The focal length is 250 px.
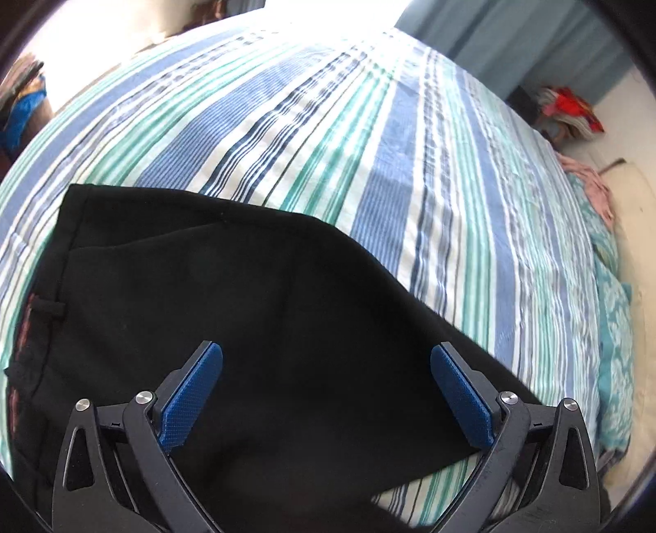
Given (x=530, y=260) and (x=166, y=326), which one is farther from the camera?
(x=530, y=260)

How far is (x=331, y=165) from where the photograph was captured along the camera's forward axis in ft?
0.80

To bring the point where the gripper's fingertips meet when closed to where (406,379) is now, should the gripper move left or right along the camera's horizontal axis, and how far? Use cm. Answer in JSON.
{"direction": "right", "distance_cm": 6.1}

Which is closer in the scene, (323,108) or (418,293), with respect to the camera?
(418,293)

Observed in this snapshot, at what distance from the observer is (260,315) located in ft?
0.56

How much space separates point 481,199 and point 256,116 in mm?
343

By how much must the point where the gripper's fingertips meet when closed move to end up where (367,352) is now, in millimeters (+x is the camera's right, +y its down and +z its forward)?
(31, 23, 47)

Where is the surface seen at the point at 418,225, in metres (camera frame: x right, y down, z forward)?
(0.098, -0.050, 0.251)

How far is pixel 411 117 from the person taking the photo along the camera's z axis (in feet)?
1.16

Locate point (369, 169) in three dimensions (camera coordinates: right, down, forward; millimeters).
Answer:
(49, -115, 261)

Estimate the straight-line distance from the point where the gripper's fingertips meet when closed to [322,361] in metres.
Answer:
0.05

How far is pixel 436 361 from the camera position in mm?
107

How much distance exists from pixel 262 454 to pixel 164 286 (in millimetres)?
133

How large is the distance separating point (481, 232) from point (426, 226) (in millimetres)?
114

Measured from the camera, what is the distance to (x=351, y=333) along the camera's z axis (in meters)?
0.18

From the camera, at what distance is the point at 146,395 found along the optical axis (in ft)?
0.21

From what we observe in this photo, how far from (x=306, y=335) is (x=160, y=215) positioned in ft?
0.47

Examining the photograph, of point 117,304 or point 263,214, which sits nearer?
point 117,304

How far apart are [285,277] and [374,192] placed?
133 mm

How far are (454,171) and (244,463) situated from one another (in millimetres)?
433

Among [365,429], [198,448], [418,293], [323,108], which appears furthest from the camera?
[323,108]

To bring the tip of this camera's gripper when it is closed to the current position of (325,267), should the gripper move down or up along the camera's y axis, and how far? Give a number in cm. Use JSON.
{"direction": "up", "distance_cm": 4.0}

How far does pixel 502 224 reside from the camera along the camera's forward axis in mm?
336

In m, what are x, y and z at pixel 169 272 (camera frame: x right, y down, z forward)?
(-0.109, 0.000, 0.154)

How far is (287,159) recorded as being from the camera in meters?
0.23

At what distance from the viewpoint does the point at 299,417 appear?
6.12 inches

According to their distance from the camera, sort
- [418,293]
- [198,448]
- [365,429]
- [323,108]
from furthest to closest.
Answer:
[323,108] → [418,293] → [365,429] → [198,448]
